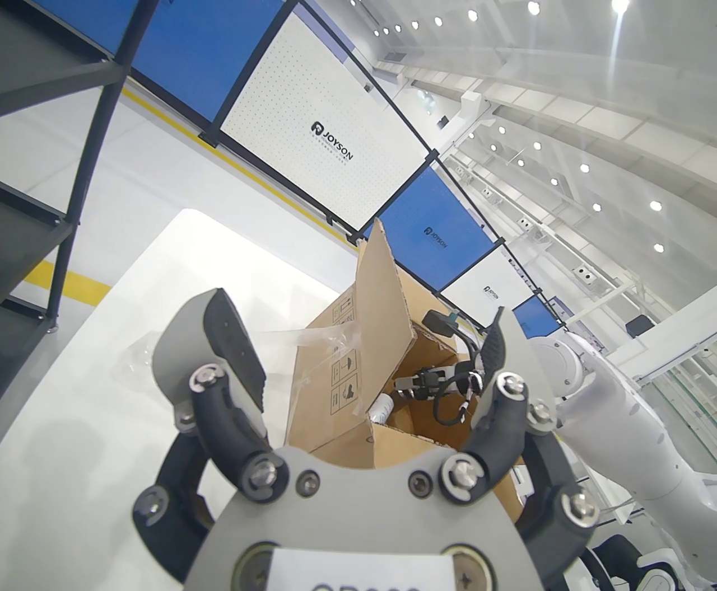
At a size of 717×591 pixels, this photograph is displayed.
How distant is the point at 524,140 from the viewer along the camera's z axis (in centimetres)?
693.5

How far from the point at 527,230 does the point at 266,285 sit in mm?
7768

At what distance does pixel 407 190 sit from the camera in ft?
8.457

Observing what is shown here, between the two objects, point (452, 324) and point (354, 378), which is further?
point (452, 324)

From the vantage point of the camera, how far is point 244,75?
1.826 m

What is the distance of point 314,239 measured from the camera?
2.320 meters

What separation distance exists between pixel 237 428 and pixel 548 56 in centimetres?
859.4

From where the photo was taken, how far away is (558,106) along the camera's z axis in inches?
229.93

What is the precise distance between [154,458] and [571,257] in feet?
27.822

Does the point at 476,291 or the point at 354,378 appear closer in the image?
the point at 354,378

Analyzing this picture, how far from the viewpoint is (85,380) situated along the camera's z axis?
25.1 cm

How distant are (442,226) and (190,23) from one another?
2608mm

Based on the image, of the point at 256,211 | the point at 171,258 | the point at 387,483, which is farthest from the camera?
the point at 256,211

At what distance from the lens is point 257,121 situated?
204.2 centimetres

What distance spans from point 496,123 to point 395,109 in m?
6.943

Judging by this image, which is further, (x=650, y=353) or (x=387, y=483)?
(x=650, y=353)

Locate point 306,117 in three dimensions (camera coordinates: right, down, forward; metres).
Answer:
(-0.464, -1.412, 2.067)

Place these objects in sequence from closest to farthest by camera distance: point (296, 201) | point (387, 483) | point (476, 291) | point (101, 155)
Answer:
point (387, 483) < point (101, 155) < point (296, 201) < point (476, 291)

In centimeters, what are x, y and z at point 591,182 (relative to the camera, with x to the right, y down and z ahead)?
(574.0, -288.6, 645.4)

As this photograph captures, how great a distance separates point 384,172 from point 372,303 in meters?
2.416

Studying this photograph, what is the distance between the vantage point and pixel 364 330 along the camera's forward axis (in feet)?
1.049

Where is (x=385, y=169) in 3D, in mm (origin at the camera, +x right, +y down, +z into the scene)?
(192, -1156, 2416)

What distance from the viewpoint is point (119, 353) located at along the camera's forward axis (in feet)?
0.945
